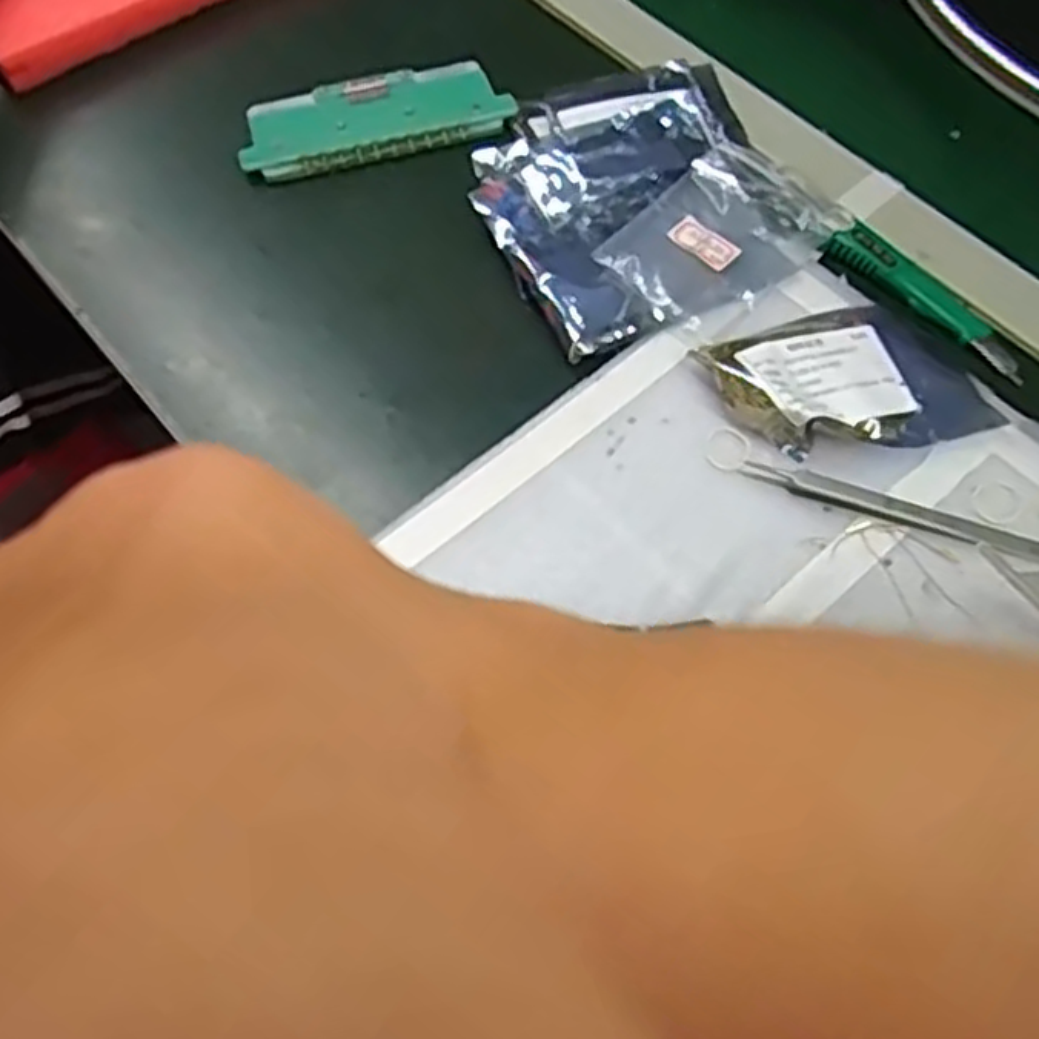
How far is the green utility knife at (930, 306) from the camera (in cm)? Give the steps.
Opposite edges: (830, 237), (1019, 366)
Real size across the view ≈ 11.5 cm
Apparent size = √((1019 - 830)² + (366 - 237)²) = 229 px
Focal length ≈ 990 px
Distance from the camera = focal length × real size / apparent size = 990 × 11.5 / 229 = 49.7 cm
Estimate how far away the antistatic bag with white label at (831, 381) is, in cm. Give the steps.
Opposite edges: (695, 353), (1005, 422)
Real size across the view ≈ 14.7 cm
Apparent size = √((1005 - 695)² + (422 - 353)²) = 318 px
Distance from the camera = focal length × real size / apparent size = 990 × 14.7 / 318 = 45.8 cm
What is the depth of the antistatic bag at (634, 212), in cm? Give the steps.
Opposite edges: (518, 285), (743, 132)
Real size across the view ≈ 14.4 cm
Apparent size = √((743 - 518)² + (285 - 132)²) = 272 px
Distance from the camera = focal length × real size / apparent size = 990 × 14.4 / 272 = 52.4 cm
